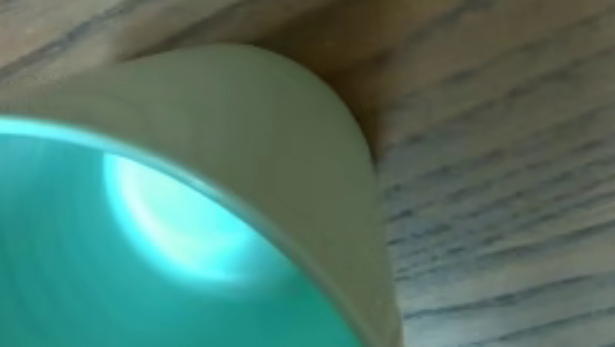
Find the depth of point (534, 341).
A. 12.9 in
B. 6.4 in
B
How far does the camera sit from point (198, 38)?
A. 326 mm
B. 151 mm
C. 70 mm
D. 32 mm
B
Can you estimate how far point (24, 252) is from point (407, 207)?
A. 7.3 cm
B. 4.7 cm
A
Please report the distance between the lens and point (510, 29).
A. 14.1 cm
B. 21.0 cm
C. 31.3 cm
A
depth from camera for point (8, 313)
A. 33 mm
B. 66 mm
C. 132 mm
C
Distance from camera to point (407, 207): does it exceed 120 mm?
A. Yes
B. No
A
